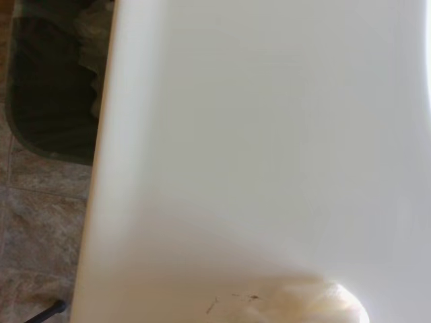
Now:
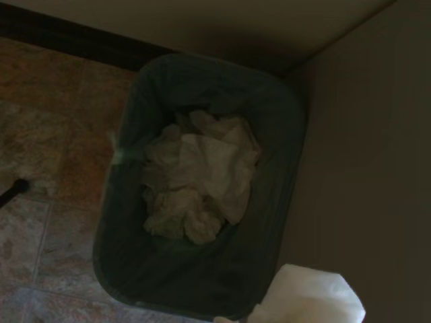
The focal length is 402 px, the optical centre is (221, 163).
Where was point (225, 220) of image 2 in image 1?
hidden
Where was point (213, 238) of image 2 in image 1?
hidden
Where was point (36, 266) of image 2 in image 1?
[8, 165]
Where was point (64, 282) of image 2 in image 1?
[37, 180]
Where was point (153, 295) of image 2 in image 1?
[72, 151]
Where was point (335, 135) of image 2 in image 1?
out of view
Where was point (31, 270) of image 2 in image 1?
[5, 169]
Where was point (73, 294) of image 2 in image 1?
[46, 190]
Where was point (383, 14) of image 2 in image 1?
out of view
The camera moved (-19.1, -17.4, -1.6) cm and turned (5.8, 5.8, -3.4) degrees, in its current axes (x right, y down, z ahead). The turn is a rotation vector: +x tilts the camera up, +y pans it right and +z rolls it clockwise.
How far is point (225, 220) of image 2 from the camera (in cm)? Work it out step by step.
In image 1: hidden, so can't triangulate
Depth by eye ≈ 86.9 cm
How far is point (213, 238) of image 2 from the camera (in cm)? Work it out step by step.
In image 1: hidden, so can't triangulate
Depth by eye ≈ 84.5 cm
